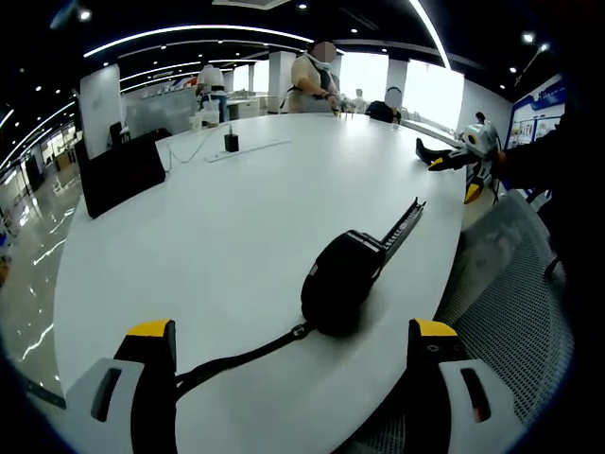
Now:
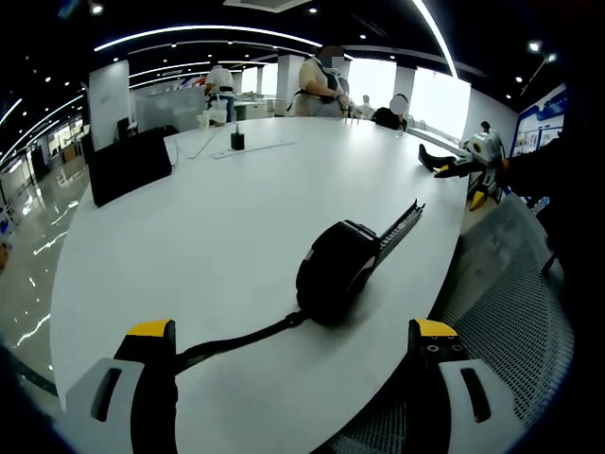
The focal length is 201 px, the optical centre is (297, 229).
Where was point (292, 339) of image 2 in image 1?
[299, 350]
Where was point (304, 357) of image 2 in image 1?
[312, 368]
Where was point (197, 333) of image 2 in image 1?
[203, 349]
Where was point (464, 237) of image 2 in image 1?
[465, 235]
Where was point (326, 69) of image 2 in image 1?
[319, 64]
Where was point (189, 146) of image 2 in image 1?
[182, 149]
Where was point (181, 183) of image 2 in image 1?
[177, 189]
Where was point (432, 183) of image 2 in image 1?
[430, 177]
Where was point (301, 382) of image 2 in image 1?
[310, 392]
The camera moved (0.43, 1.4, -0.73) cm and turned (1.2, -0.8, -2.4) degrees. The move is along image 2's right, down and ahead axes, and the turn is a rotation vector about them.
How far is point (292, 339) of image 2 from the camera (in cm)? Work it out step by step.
Match in image 1: (299, 350)
Lens distortion: too large to triangulate
Depth ≈ 17.3 cm
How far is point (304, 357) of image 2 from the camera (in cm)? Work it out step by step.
Match in image 1: (312, 368)
Lens distortion: too large to triangulate
Depth ≈ 15.9 cm
